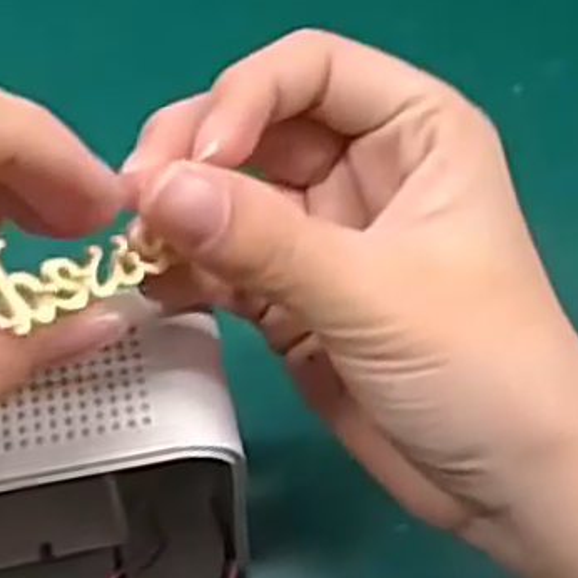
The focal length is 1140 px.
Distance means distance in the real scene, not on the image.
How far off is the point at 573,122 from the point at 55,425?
228mm

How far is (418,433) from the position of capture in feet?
0.726

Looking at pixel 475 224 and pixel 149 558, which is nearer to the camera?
pixel 475 224

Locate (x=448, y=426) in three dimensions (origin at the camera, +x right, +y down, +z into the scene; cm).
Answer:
(3.1, 2.6, 22.0)

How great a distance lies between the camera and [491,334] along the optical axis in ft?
0.741

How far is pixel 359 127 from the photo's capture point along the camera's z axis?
237 millimetres

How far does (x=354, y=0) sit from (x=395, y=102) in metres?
0.197

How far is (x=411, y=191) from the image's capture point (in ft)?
0.763

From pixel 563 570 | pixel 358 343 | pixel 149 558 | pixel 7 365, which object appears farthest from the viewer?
pixel 149 558

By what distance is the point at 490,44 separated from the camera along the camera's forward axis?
0.403 meters

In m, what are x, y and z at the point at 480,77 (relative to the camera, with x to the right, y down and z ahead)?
(0.067, -0.074, 0.397)

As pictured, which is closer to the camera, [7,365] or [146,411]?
[7,365]

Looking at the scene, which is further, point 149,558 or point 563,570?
point 149,558

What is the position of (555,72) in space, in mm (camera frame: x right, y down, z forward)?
(94, -76, 397)

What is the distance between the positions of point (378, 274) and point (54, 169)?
0.222 feet

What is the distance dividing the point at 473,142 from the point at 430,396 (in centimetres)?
5.6

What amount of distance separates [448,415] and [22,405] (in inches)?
3.31

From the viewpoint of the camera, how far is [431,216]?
0.229 m

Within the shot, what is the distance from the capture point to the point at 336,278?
0.685 feet

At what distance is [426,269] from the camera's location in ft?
0.731

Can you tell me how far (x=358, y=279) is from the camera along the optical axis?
211 millimetres

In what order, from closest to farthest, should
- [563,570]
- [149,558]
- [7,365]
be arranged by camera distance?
[7,365] < [563,570] < [149,558]

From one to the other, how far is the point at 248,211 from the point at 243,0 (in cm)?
25.1
